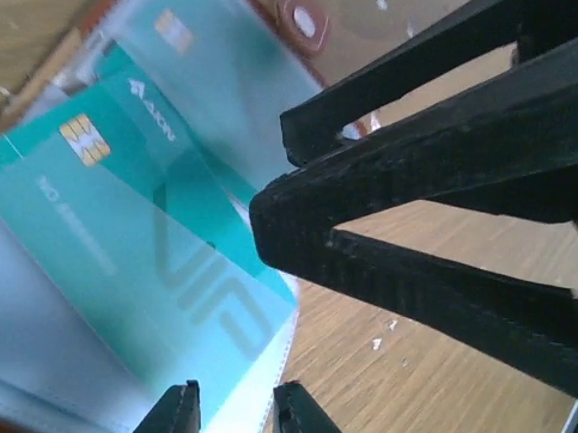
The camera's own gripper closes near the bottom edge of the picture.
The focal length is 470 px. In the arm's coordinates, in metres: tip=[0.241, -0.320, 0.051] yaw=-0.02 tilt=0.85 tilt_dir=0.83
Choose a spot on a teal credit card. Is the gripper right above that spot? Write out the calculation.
Teal credit card: pixel (103, 185)
Spot straight below the gripper: (146, 390)
Offset right in the picture ≈ -0.019 m
Offset up in the picture ≈ 0.051 m
Picture right, in the arm's axes = (cos(yaw), sin(yaw)) = (cos(-0.02), sin(-0.02)) = (1.000, -0.020)
Picture up, in the arm's axes = (-sin(yaw), cos(yaw)) = (0.020, 1.000)
Move = offset right × picture right + offset up × picture up = -0.019 × (1.000, -0.020) + 0.051 × (0.020, 1.000) = (-0.018, 0.051) m
Goal = tip + move = (0.241, -0.320) + (-0.018, 0.051) = (0.223, -0.269) m
Distance to move = √((-0.018)² + 0.051²) = 0.054 m
Lined up (within 0.02 m)? 0.054 ≥ 0.02, so no
